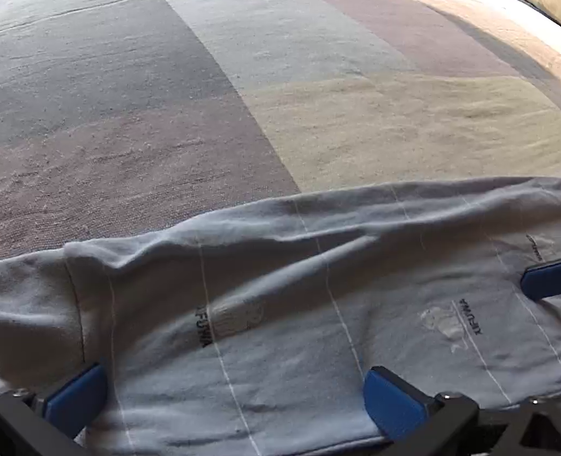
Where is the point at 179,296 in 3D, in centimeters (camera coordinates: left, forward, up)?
(4.0, 15.4, -2.7)

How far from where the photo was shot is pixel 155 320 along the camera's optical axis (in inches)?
5.77

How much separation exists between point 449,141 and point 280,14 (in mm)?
211

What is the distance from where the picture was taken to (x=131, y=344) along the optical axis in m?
0.139

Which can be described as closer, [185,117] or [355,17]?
[185,117]

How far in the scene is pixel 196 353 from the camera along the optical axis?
0.143m

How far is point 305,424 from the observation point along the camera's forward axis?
0.431 feet

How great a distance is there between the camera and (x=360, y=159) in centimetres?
22.7

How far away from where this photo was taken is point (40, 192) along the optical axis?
0.596ft

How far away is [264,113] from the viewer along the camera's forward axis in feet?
0.801

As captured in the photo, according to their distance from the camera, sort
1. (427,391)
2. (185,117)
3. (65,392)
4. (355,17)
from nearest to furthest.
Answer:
(65,392)
(427,391)
(185,117)
(355,17)

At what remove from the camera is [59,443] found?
0.064m

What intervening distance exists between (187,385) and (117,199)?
3.86 inches

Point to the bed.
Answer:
(131, 124)

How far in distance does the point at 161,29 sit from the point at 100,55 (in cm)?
6.4

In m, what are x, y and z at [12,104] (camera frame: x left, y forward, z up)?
(0.182, 0.229, 0.093)

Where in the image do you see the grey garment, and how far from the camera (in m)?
(295, 321), 0.157 m

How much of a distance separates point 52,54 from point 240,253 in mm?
256

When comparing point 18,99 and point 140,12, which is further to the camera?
point 140,12
